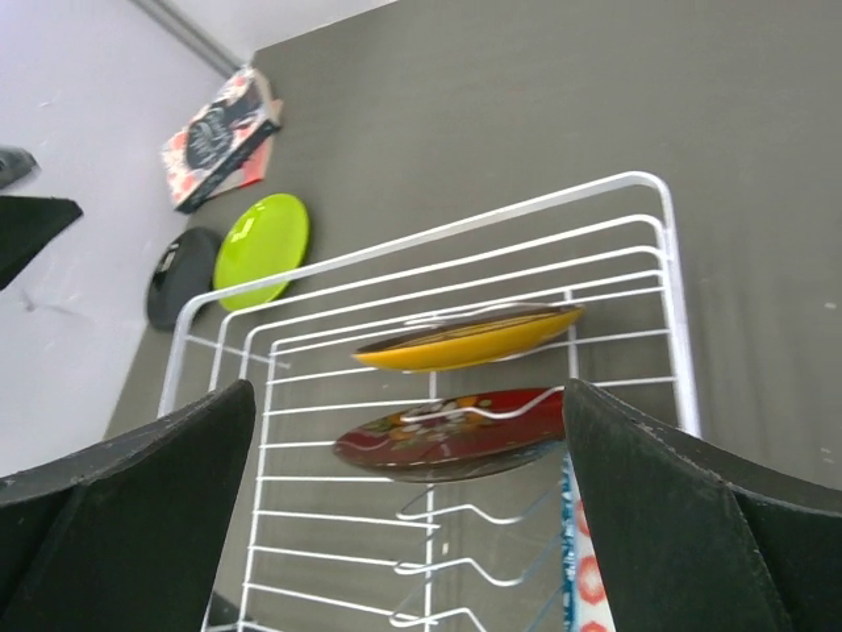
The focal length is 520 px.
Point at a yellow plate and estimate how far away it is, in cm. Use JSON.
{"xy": [466, 339], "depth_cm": 27.4}
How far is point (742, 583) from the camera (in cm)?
6.8
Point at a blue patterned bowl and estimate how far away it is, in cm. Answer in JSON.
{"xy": [580, 581], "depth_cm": 20.2}
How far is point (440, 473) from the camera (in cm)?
25.2
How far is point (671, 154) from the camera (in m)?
0.380
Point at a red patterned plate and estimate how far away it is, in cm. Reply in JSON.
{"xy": [454, 432], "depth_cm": 28.0}
